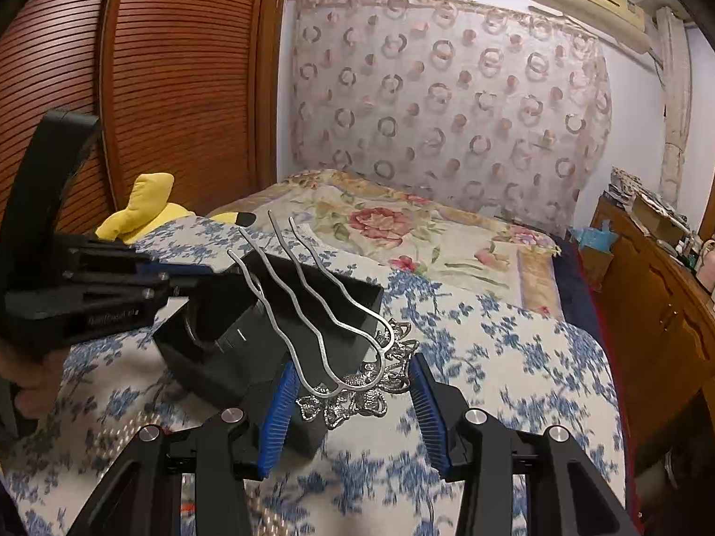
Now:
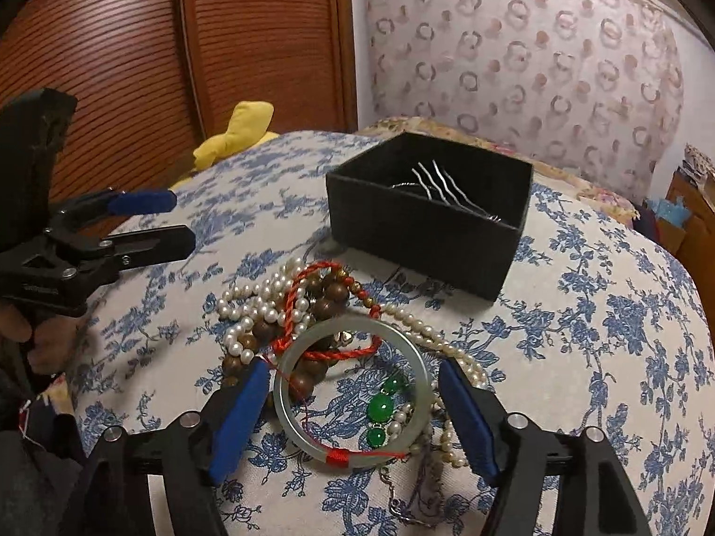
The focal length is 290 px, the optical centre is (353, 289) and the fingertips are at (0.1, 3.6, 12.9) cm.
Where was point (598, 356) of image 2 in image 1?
[433, 500]
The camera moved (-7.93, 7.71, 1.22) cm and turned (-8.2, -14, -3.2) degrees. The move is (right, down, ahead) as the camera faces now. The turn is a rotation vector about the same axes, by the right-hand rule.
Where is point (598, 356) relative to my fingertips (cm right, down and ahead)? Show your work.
Same point in image 1: (433, 500)
Lens distortion: too large to triangulate
Depth ~ 13.4 cm
Right of the camera ~ 15.9 cm
Down from the camera ~ 4.3 cm
From the fingertips = (right, down, depth) - fingertips = (15.9, 4.3, 13.4) - (0.1, 3.6, 12.9) = (15.8, 0.7, 0.5) cm
Between the fingers? no
